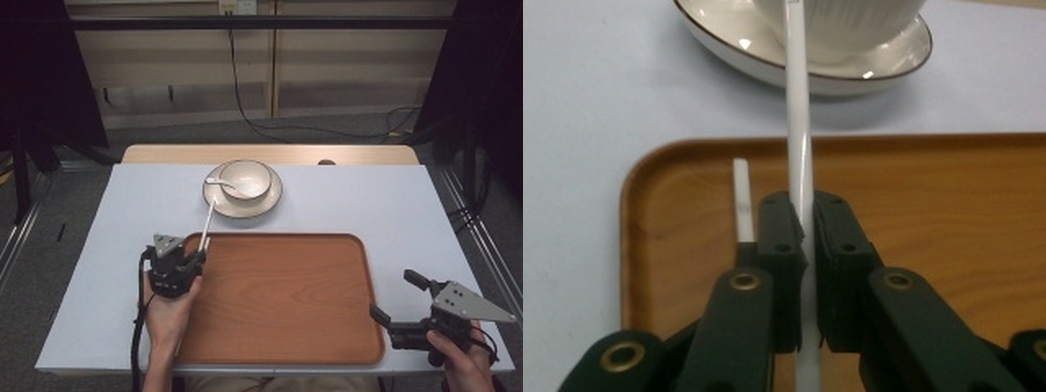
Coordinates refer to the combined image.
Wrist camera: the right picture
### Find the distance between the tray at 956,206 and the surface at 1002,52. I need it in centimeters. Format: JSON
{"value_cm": 23.8}

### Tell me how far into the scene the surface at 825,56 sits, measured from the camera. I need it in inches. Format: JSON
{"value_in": 9.1}

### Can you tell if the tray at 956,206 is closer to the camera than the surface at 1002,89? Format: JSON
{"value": true}

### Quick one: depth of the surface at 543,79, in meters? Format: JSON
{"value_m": 0.191}

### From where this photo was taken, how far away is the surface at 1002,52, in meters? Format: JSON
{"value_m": 0.356}

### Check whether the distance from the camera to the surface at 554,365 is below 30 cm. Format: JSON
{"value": true}

